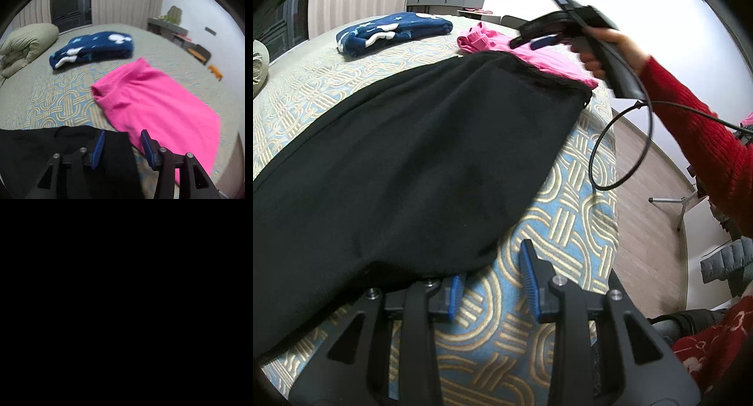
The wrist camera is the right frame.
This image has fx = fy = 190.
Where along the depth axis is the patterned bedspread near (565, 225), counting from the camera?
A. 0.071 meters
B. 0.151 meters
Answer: B
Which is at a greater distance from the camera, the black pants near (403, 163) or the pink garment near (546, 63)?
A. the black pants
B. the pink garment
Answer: B
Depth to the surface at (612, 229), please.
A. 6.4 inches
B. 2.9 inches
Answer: A
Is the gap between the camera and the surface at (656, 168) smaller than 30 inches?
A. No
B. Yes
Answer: A
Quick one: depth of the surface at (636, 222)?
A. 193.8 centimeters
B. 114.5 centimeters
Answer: B
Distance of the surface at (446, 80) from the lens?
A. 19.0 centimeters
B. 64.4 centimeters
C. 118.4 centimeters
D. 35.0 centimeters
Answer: A
